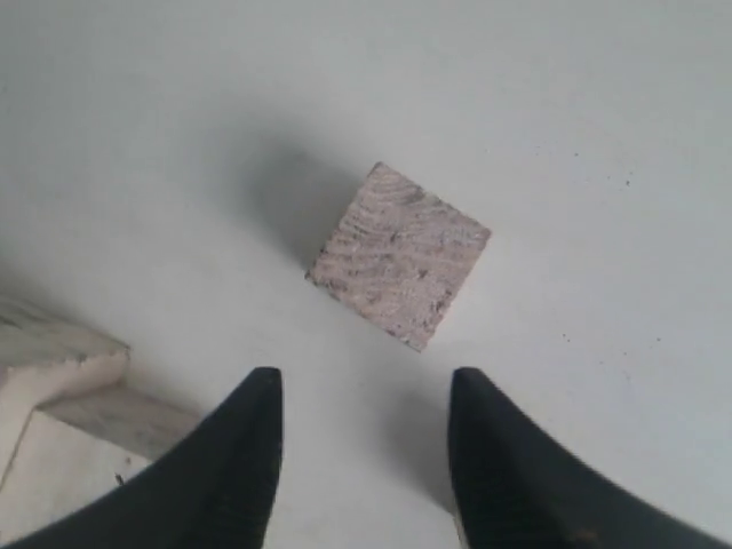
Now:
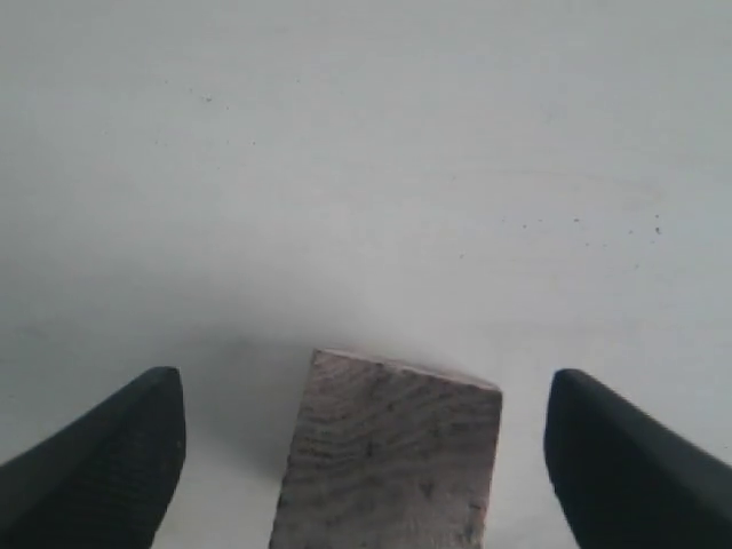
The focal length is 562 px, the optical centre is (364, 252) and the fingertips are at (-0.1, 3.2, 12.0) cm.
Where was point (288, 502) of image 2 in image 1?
[328, 252]
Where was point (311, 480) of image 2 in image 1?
[348, 243]
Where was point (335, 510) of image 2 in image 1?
[357, 266]
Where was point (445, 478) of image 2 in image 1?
[436, 270]
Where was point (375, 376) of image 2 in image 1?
[414, 193]
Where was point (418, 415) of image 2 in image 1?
[433, 227]
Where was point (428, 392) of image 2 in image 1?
[445, 215]
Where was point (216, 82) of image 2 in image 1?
out of view
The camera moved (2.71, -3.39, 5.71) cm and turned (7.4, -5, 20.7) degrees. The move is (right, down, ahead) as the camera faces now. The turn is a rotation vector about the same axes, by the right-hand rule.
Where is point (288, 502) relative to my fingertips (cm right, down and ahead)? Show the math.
Match in image 1: (328, 252)
Lens distortion: small
Without the rotation = (328, 252) rotated by (-7.4, 5, -20.7) degrees = (391, 327)
Shift in y = 327 − 502 = -175 px
Pixels from centre = 327 − 252 = 75 px
Depth = (focal length × move down − pixels from centre × move ahead) / shift = (562 × (-3.39) − 75 × 5.71) / (-175) = (-1905.18 − 428.25) / (-175) = -2333.43 / (-175) = 13.3 cm
Right of the camera = (x − centre x) × depth / focal length = (288 − 364) × 13.3 / 562 = -1.8 cm
Down from the camera = (y − centre y) × depth / focal length = (502 − 252) × 13.3 / 562 = 5.9 cm
From the fingertips = (right, down, depth) − fingertips = (-1.8, 5.9, 13.3) − (-0.1, 3.2, 12.0) = (-1.7, 2.7, 1.3) cm
Between the fingers? no
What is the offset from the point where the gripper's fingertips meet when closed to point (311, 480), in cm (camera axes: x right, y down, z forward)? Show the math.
Match in image 1: (348, 243)
Lens distortion: small
Without the rotation = (348, 243) rotated by (-7.4, 5, -20.7) degrees = (407, 312)
Shift in y = 312 − 480 = -168 px
Pixels from centre = 312 − 252 = 60 px
Depth = (focal length × move down − pixels from centre × move ahead) / shift = (562 × (-3.39) − 60 × 5.71) / (-168) = (-1905.18 − 342.6) / (-168) = -2247.78 / (-168) = 13.4 cm
Right of the camera = (x − centre x) × depth / focal length = (311 − 364) × 13.4 / 562 = -1.3 cm
Down from the camera = (y − centre y) × depth / focal length = (480 − 252) × 13.4 / 562 = 5.4 cm
From the fingertips = (right, down, depth) − fingertips = (-1.3, 5.4, 13.4) − (-0.1, 3.2, 12.0) = (-1.2, 2.2, 1.4) cm
Between the fingers? no
